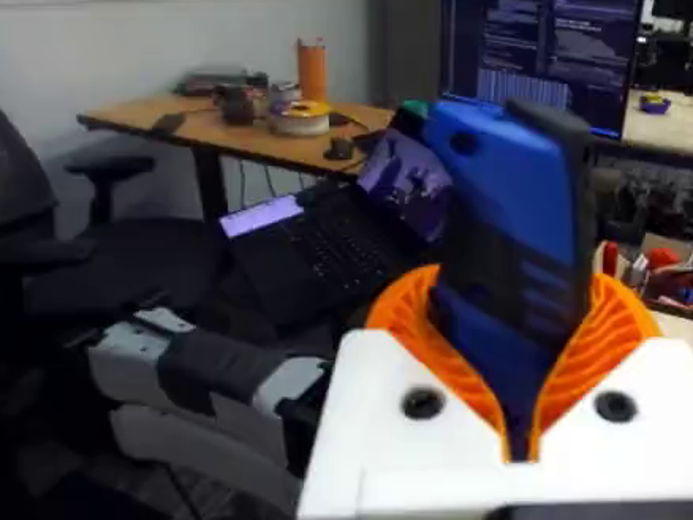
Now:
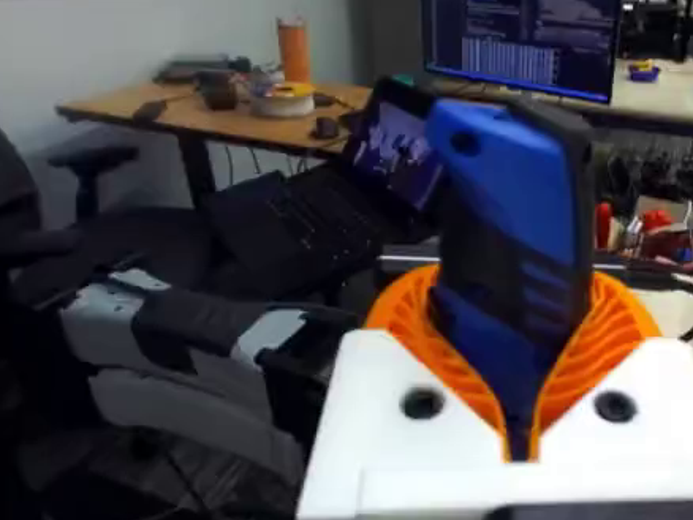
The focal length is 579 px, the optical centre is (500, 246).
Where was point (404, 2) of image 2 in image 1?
[421, 23]
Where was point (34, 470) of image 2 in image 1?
[32, 475]
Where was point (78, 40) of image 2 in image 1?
[102, 51]
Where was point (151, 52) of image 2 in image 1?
[171, 65]
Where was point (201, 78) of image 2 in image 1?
[219, 92]
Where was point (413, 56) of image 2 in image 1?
[429, 83]
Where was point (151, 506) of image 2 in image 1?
[146, 517]
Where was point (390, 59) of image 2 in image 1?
[405, 84]
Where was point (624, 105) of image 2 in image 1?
[634, 137]
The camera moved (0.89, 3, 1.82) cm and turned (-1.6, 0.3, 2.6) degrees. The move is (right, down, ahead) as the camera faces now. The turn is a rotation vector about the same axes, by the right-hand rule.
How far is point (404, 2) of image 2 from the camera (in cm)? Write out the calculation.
In image 1: (421, 23)
Lens distortion: small
Corrected for the turn = (421, 23) rotated by (1.6, -0.3, -2.6) degrees = (406, 8)
Parallax in y = 8 − 2 = 6 px, too small to triangulate
Depth ≈ 319.7 cm
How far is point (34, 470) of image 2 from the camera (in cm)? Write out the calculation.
In image 1: (32, 475)
Lens distortion: small
Corrected for the turn = (32, 475) rotated by (1.6, -0.3, -2.6) degrees = (43, 478)
Parallax in x = 43 − 34 = 9 px, too small to triangulate
Depth ≈ 159.6 cm
